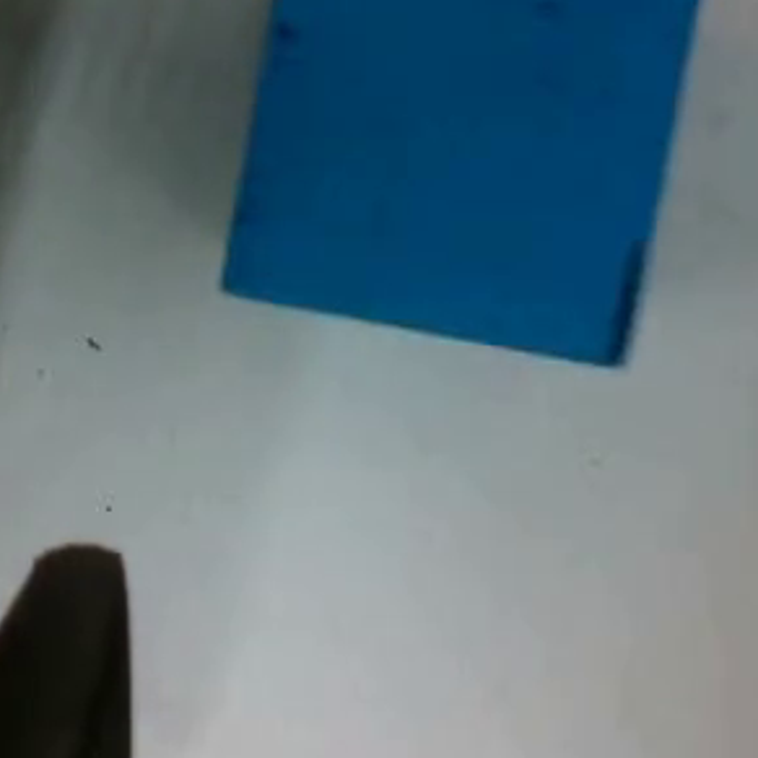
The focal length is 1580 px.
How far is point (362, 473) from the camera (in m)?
0.241
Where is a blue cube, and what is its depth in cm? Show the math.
Location: (463, 128)
Opposite edges: (260, 90), (665, 167)
Size in the image = sqrt((665 - 260)^2 + (167 - 90)^2) = 412 px
True size ≈ 4.9 cm
Distance = focal length * true size / size in the image = 1580 * 4.9 / 412 = 18.8 cm
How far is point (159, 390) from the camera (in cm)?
24.3
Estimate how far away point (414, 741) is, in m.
0.242
